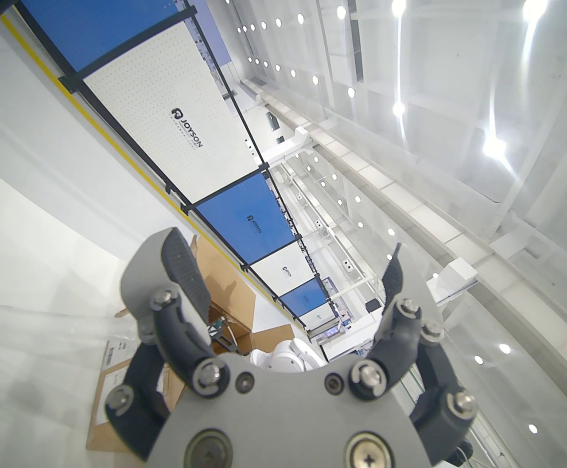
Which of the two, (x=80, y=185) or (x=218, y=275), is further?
(x=80, y=185)

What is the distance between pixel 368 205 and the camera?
7530 mm

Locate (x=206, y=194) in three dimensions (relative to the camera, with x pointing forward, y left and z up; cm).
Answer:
(255.0, 100.7, 47.8)

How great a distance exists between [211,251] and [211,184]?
7.159ft

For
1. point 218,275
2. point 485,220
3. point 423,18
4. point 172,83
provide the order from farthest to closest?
point 485,220 > point 423,18 > point 172,83 > point 218,275

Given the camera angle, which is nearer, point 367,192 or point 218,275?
point 218,275

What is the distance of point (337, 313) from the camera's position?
599.2cm

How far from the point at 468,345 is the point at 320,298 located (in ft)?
15.619

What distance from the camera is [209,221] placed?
280.9 centimetres

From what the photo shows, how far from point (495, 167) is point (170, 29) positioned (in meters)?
5.726

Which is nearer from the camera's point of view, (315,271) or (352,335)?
(315,271)

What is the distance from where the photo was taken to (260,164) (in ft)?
8.293

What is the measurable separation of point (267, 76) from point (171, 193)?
9770 mm

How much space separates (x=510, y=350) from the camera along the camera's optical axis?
15.015ft

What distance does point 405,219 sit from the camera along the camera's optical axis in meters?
6.249

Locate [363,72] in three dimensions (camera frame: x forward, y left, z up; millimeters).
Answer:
(5514, -1984, 4366)

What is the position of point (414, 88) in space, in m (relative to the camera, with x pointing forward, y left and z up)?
(4.665, -2.864, 3.340)

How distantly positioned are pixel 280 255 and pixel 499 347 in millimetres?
6066

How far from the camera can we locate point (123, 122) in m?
1.825

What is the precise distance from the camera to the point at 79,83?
1545mm

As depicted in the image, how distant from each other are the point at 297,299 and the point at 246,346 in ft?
15.107

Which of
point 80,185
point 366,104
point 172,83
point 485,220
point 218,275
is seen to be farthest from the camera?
point 366,104

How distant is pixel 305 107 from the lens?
839.4 centimetres
